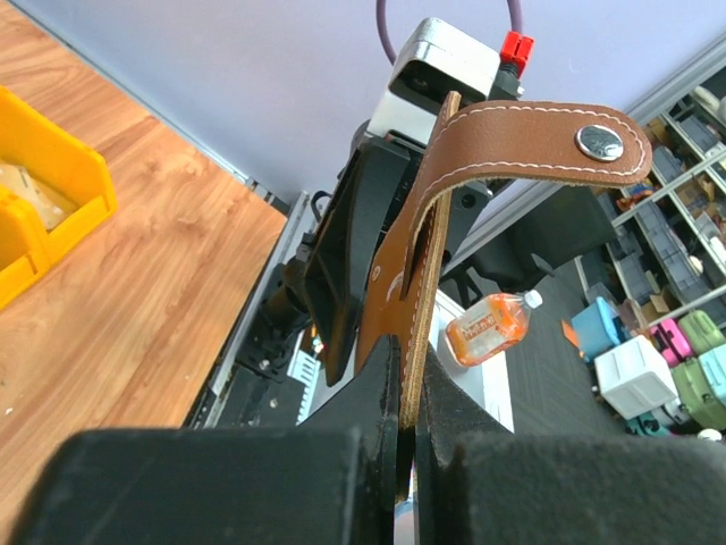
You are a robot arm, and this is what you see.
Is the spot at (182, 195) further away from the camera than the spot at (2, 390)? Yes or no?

Yes.

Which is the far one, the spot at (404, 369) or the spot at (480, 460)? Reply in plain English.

Comparing the spot at (480, 460) and the spot at (404, 369), the more distant object is the spot at (404, 369).

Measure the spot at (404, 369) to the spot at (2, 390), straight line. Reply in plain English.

Taking depth into account, the spot at (404, 369) and the spot at (2, 390) are 47.9cm apart.

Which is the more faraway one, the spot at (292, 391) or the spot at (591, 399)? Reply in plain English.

Between the spot at (591, 399) and the spot at (292, 391), the one that lies farther from the camera is the spot at (591, 399).

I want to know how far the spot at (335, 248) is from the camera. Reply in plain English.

The spot at (335, 248) appears at a camera distance of 27.4cm.

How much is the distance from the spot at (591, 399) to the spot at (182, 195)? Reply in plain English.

The distance from the spot at (591, 399) to the spot at (182, 195) is 366.4cm.

